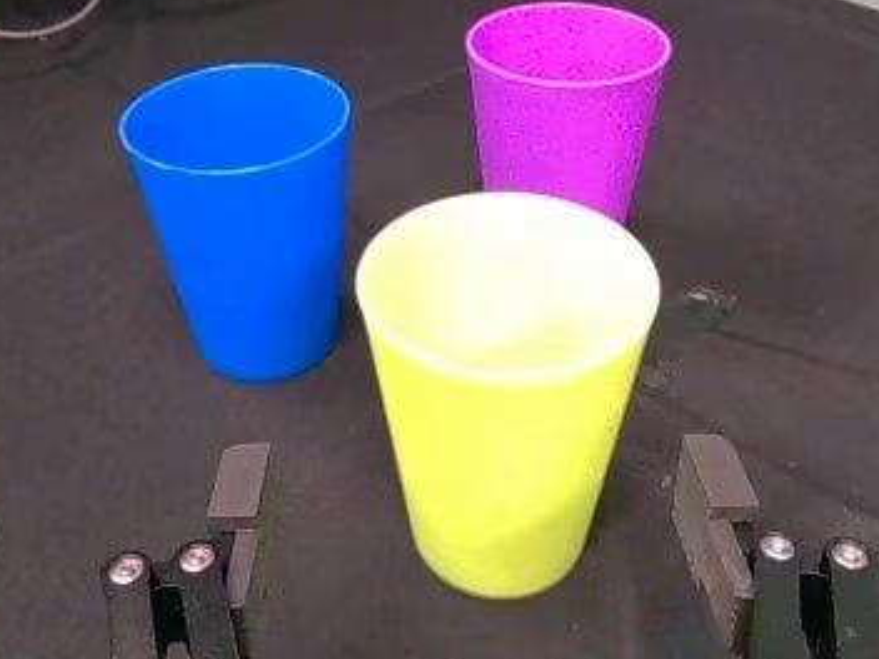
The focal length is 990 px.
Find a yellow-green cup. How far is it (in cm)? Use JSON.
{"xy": [508, 300], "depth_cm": 23.7}
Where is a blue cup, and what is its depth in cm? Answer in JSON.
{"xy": [235, 148], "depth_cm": 30.9}
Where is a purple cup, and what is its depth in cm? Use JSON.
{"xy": [580, 61], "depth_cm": 34.5}
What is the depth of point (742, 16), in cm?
52.4
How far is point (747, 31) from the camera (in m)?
0.509
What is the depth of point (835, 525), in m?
0.252
